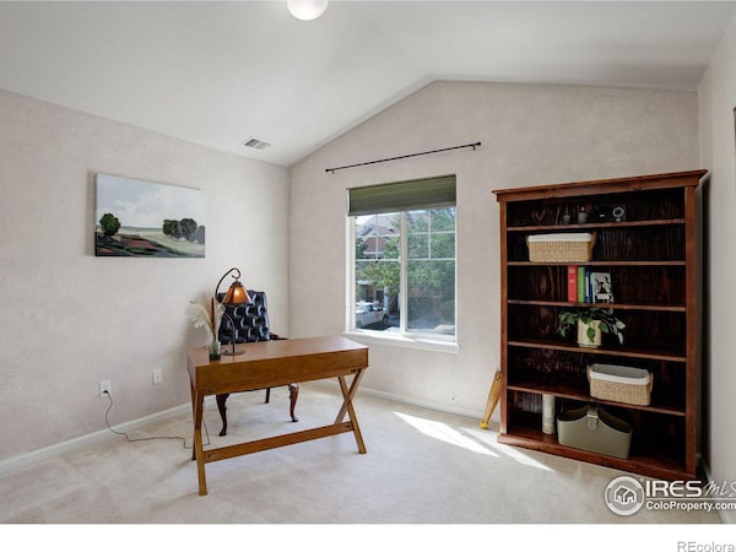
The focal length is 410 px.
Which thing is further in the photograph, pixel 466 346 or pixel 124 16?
pixel 466 346

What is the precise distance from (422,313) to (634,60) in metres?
2.35

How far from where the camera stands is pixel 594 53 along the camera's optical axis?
94.5 inches

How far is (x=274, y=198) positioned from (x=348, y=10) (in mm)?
2148

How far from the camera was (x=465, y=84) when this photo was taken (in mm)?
3344

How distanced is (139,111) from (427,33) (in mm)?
2100

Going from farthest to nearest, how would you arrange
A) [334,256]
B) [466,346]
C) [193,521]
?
1. [334,256]
2. [466,346]
3. [193,521]

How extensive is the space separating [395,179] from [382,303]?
119 cm

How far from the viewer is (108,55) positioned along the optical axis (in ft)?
7.91

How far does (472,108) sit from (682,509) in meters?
2.91

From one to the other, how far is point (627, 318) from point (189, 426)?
3.29 meters

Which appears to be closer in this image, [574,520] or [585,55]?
[574,520]

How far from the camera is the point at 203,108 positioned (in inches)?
122

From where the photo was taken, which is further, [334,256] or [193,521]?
[334,256]

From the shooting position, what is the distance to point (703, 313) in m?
2.49

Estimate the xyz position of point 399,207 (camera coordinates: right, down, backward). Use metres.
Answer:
(0.28, -0.62, -3.73)

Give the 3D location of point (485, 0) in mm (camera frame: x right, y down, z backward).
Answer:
(604, -1423, -2113)

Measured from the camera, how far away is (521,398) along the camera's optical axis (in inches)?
123

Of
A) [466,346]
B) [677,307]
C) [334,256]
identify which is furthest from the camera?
[334,256]

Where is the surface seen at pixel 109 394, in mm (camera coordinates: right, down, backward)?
(-1889, 865, -2955)

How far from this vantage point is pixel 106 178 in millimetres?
2883

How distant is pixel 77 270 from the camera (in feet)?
9.09

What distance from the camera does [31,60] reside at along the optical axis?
229cm
